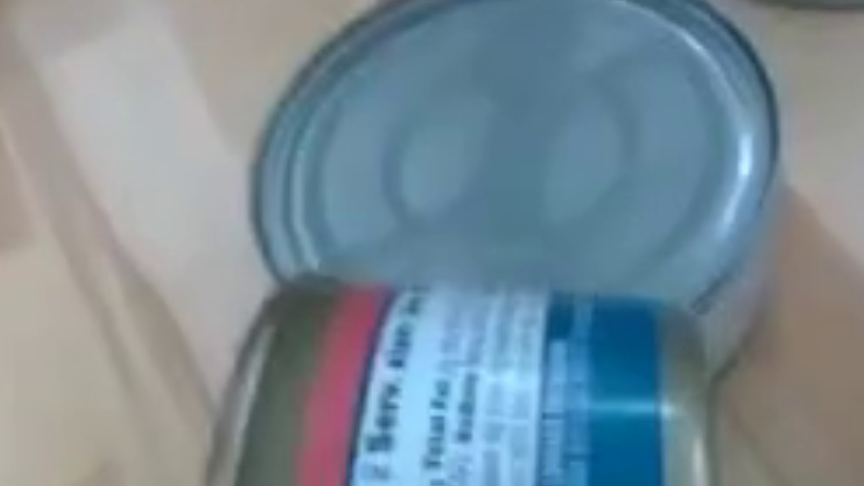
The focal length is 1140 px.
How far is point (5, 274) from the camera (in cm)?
23.5
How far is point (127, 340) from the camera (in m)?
0.219
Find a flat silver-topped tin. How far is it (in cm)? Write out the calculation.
Position in the image: (519, 99)
Endpoints: (284, 94), (772, 186)
Size in pixels = sqrt((772 - 284)^2 + (186 - 94)^2) = 497 px
True size: about 8.3 cm
Distance = focal length * true size / size in pixels = 1140 * 8.3 / 497 = 19.0 cm
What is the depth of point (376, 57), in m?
0.197
